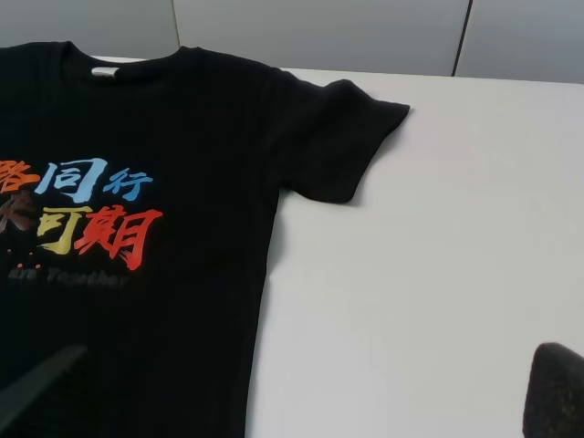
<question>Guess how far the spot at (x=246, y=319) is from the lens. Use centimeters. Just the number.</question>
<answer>43</answer>
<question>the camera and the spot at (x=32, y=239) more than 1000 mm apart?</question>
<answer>no</answer>
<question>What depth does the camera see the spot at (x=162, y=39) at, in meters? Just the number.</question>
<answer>0.79</answer>
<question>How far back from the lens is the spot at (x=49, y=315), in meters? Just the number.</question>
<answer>0.43</answer>
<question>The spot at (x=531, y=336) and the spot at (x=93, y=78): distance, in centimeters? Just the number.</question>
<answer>53</answer>
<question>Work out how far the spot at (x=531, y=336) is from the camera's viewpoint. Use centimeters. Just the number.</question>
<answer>42</answer>
